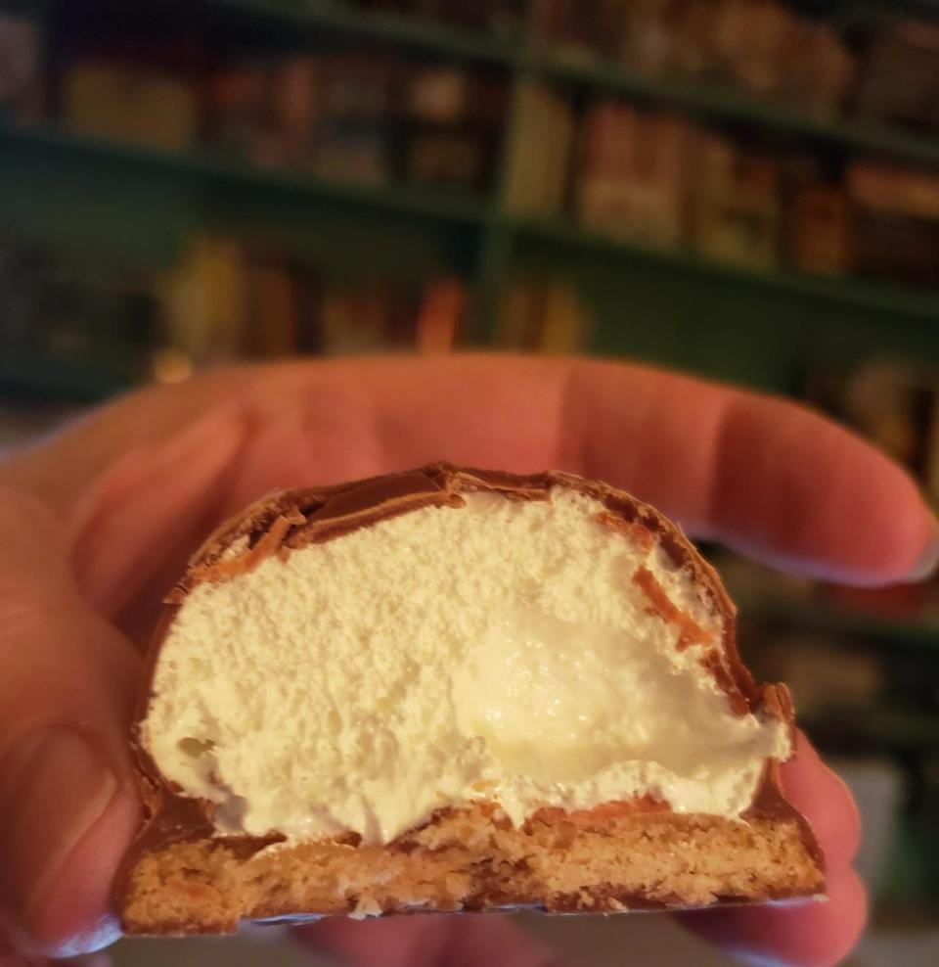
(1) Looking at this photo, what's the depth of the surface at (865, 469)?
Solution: ~14.2 cm
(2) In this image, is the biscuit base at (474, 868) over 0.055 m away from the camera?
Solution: yep
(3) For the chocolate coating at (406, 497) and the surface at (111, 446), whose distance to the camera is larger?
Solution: the surface at (111, 446)
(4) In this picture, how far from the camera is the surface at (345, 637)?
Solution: ~11.7 cm
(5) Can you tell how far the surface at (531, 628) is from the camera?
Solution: ~12.1 cm
